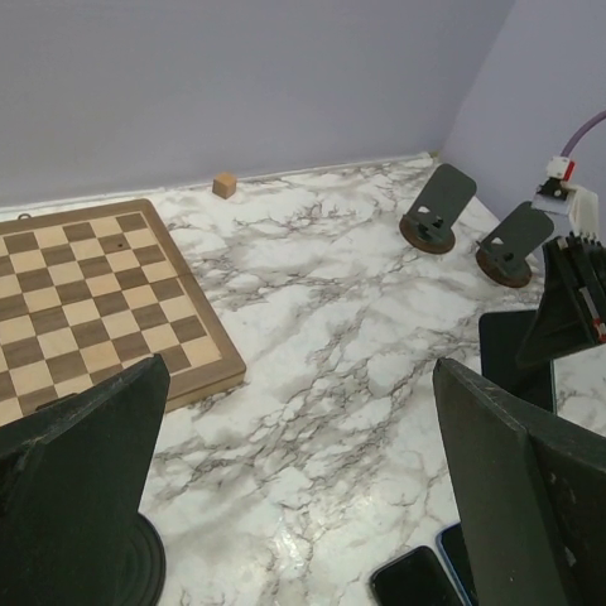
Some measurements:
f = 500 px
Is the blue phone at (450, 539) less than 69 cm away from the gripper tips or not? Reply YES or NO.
YES
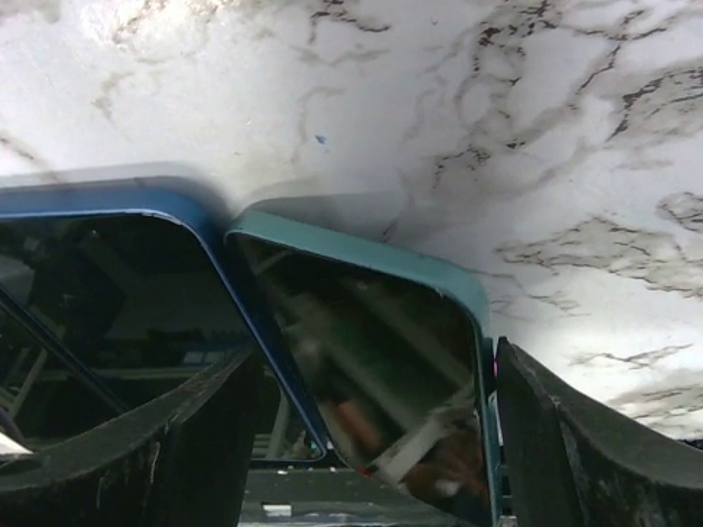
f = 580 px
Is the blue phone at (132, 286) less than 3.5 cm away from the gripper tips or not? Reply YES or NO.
NO
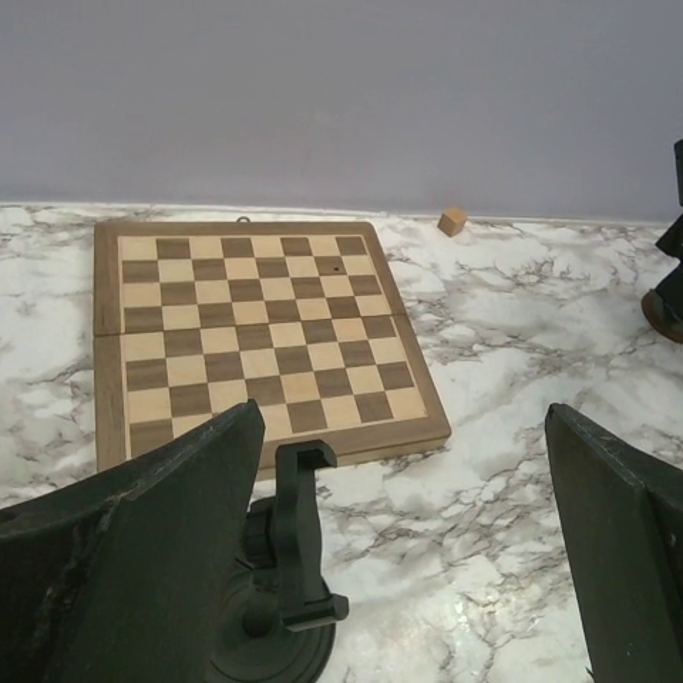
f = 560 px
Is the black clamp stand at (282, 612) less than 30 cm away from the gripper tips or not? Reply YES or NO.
YES
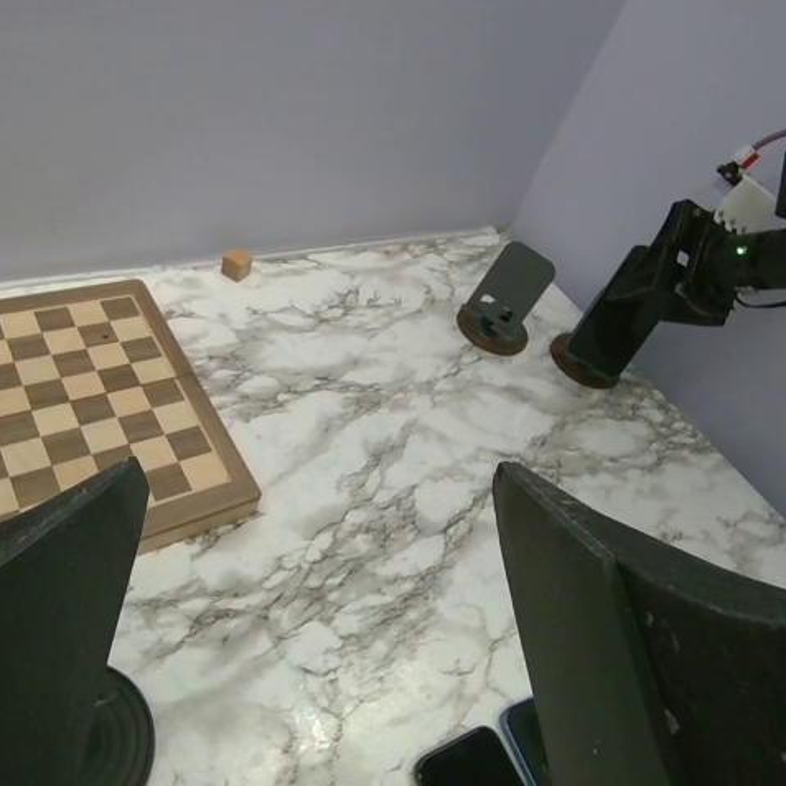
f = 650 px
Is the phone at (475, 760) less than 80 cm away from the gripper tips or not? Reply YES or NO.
YES
